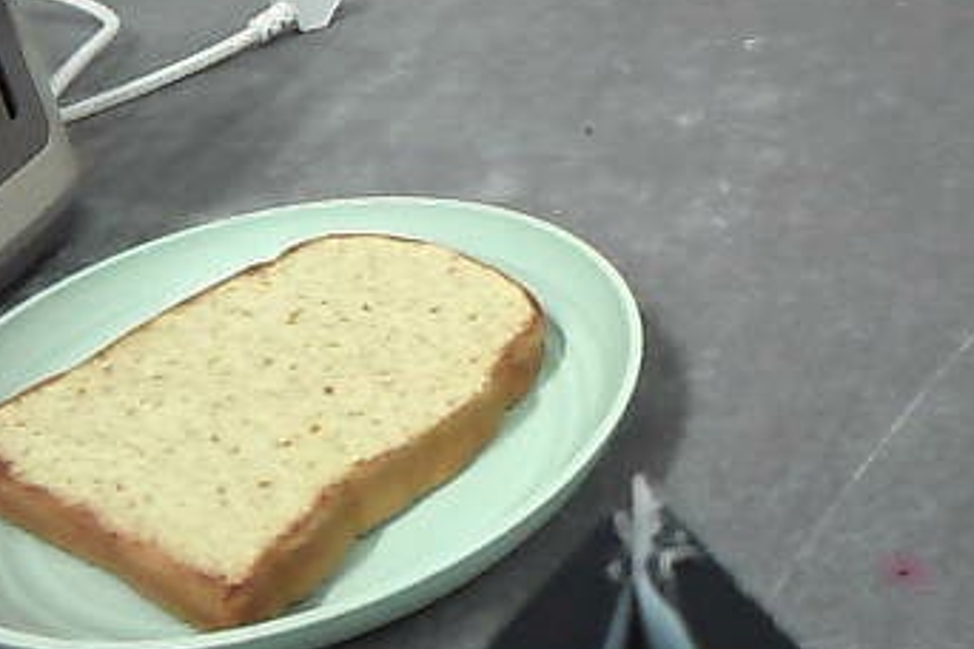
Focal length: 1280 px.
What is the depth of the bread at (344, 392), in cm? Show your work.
Real size ≈ 13.8 cm
Opposite edges: (65, 549), (525, 292)
Size in the image = √((525 − 65)² + (549 − 292)²) = 527 px
Depth = focal length × real size / size in the image = 1280 × 13.8 / 527 = 33.5 cm
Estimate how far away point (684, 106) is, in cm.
54.1
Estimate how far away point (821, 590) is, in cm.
29.6
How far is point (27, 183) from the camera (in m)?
0.44
